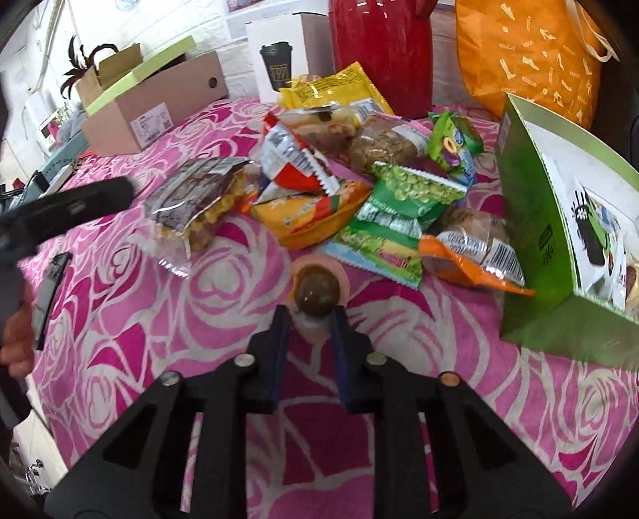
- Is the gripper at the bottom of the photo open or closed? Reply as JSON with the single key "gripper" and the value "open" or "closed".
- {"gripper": "open"}
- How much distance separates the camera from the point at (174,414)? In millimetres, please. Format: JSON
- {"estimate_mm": 51}
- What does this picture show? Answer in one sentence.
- A black two-jawed gripper reaches towards a small round brown item on a table with a pink and white rose-patterned cloth, with a pile of colourful snack packets behind it and boxes and an orange bag around the edges.
